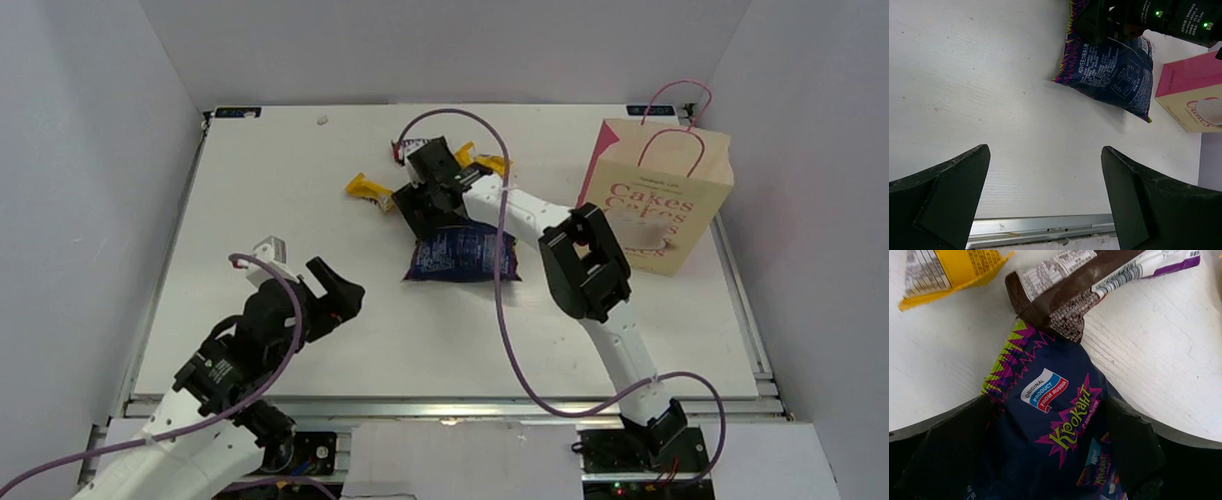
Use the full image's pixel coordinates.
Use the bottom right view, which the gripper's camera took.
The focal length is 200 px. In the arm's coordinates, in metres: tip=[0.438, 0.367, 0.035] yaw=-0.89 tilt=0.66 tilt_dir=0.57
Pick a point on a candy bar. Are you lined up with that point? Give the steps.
Candy bar: at (1092, 281)
Going straight down, the gripper lands at: (1047, 400)
Error right in the picture ≈ 0.023 m
Error up in the picture ≈ 0.076 m
Picture right, in the arm's axes = (cos(yaw), sin(yaw)) = (cos(-0.89), sin(-0.89)) = (0.629, -0.777)
Picture up, in the arm's axes = (-sin(yaw), cos(yaw)) = (0.777, 0.629)
Move = error right × picture right + error up × picture up = 0.023 × (0.629, -0.777) + 0.076 × (0.777, 0.629) = (0.074, 0.030) m
Goal = tip + move = (0.438, 0.367) + (0.074, 0.030) = (0.512, 0.397) m
Length of the move = √(0.074² + 0.030²) = 0.080 m
Lined up (within 0.02 m)? 0.080 ≥ 0.02, so no
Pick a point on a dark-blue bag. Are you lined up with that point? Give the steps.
Dark-blue bag: at (1061, 448)
Going straight down, the gripper lands at: (1047, 400)
Error right in the picture ≈ 0.006 m
Error up in the picture ≈ -0.012 m
Picture right, in the arm's axes = (cos(yaw), sin(yaw)) = (cos(-0.89), sin(-0.89)) = (0.629, -0.777)
Picture up, in the arm's axes = (-sin(yaw), cos(yaw)) = (0.777, 0.629)
Move = error right × picture right + error up × picture up = 0.006 × (0.629, -0.777) + (-0.012) × (0.777, 0.629) = (-0.006, -0.012) m
Goal = tip + move = (0.438, 0.367) + (-0.006, -0.012) = (0.432, 0.355) m
Length of the move = √((-0.006)² + (-0.012)²) = 0.013 m
Lined up (within 0.02 m)? 0.013 < 0.02, so yes
